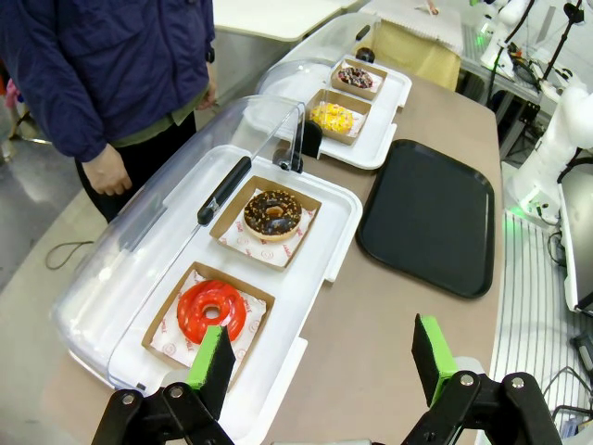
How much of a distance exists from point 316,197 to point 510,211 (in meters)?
0.66

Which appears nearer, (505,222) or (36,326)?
(505,222)

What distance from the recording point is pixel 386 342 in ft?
1.51

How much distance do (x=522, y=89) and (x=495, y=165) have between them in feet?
3.26

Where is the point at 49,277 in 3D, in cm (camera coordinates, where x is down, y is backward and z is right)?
(18.9, -133.1, -126.8)

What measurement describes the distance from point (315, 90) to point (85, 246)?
141.8 centimetres

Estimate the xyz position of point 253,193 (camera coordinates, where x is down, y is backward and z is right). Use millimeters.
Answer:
(-81, -573, -87)

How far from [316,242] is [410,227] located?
18.0cm

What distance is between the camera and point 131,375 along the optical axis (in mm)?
379

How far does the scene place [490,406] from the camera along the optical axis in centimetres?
8.4

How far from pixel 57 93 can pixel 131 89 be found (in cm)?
13.8

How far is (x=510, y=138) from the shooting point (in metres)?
1.86

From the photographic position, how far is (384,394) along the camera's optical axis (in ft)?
1.37

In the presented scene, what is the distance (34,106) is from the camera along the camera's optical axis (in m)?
0.36

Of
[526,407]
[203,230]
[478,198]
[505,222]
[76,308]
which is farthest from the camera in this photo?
[505,222]

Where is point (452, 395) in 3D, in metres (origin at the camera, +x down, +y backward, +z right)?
(0.045, -0.084, 0.043)

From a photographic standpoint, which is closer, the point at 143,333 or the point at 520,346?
the point at 143,333

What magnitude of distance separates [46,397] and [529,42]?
2.91 metres

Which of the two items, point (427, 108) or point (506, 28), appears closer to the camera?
point (427, 108)

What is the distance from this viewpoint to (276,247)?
1.713ft

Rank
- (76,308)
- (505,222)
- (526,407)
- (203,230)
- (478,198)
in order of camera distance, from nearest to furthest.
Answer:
(526,407) → (76,308) → (203,230) → (478,198) → (505,222)

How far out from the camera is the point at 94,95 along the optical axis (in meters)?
0.45

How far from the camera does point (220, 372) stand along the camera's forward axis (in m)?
0.12
